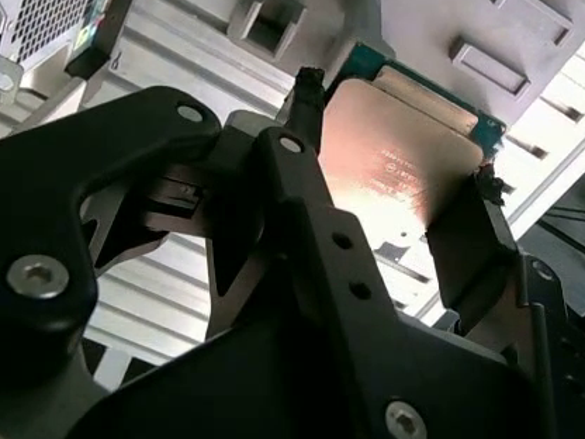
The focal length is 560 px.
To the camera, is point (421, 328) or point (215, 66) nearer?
point (421, 328)

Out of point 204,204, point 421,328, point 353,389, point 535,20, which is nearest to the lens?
point 353,389

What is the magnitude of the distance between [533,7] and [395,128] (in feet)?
0.887

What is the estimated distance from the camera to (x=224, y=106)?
0.434m

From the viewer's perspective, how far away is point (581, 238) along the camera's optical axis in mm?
1380

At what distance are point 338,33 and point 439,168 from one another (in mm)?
266

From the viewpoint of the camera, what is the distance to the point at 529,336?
0.298ft

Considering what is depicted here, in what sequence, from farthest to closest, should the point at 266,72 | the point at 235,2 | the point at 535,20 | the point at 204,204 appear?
1. the point at 266,72
2. the point at 235,2
3. the point at 535,20
4. the point at 204,204

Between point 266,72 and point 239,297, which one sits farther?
point 266,72

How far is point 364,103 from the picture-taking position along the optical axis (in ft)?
0.436

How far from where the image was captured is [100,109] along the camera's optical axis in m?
0.096

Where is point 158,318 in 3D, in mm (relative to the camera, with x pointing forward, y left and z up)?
(586, 135, -100)

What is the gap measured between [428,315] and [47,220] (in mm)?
507

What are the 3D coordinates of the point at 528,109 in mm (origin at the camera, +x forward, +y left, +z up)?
(404, -178, 84)

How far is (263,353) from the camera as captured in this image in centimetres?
7.3

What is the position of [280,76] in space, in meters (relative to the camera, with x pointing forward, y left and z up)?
(0.413, 0.008, 0.106)

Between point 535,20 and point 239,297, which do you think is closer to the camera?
point 239,297

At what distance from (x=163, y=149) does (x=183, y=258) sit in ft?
1.464

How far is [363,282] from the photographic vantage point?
80 millimetres

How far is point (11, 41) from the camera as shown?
0.874 ft

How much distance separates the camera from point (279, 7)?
0.363 metres

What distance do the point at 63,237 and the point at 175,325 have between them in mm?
537

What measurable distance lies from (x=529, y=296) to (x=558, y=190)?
0.386 m
